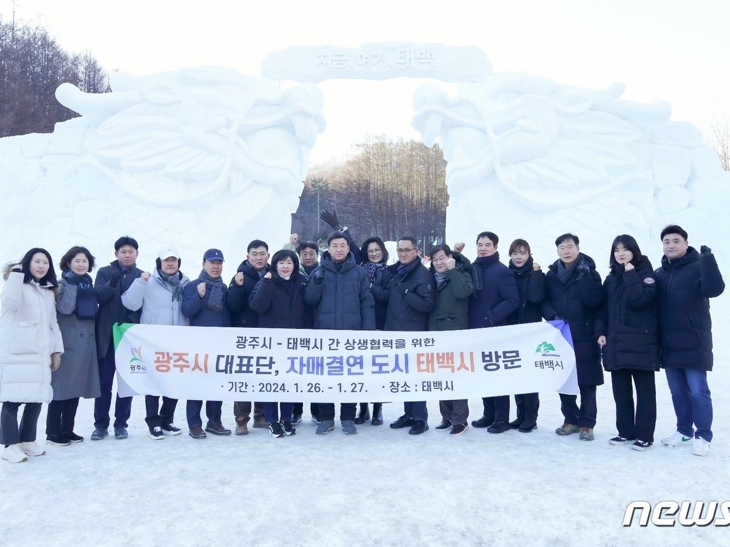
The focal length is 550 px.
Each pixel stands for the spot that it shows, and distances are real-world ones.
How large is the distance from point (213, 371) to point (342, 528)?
180 cm

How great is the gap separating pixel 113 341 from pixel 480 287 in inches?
103

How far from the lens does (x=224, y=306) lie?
13.0ft

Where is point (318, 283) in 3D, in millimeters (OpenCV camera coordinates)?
(-333, 73, 3883)

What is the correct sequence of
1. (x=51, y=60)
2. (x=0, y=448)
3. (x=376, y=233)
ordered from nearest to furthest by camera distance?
(x=0, y=448) < (x=51, y=60) < (x=376, y=233)

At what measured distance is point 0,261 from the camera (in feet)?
26.1

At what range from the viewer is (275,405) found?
3907mm

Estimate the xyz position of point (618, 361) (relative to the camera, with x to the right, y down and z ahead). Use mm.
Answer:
(1622, 561, 3482)

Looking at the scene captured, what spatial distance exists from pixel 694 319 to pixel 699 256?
403 millimetres

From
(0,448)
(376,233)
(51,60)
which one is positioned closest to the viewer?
(0,448)

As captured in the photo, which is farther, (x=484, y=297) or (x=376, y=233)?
(x=376, y=233)

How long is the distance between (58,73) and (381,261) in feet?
78.3

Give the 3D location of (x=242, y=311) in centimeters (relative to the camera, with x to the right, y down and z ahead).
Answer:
(-90, 28, 402)

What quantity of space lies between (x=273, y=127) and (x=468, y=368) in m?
6.69

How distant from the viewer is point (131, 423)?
13.9 feet

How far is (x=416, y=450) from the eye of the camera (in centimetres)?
345

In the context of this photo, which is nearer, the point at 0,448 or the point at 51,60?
the point at 0,448

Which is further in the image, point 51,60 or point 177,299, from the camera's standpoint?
point 51,60

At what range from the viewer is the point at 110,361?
3.84 m

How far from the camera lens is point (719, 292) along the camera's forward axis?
3.21 m

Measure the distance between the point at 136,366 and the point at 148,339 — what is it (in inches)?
7.6

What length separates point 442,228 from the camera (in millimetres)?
31394

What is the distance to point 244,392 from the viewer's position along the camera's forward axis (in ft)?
12.4
